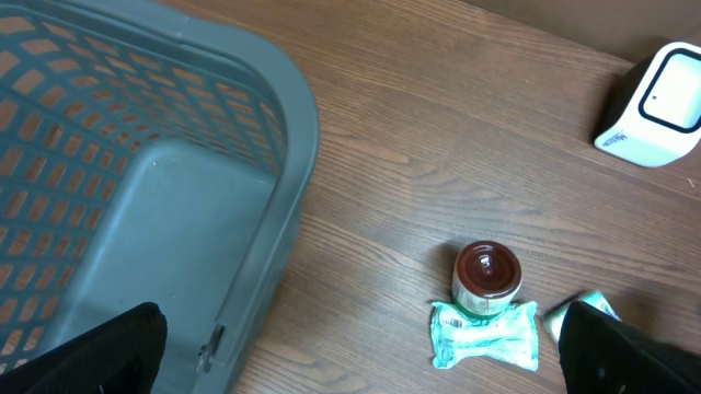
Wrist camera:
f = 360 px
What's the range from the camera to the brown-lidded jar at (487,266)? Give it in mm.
Looks like 368 millimetres.
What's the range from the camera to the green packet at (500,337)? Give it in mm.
Looks like 409 millimetres.
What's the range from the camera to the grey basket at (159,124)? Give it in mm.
Looks like 411 millimetres.
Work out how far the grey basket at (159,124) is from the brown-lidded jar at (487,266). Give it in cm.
~40 centimetres
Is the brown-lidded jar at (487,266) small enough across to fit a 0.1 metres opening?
Yes.
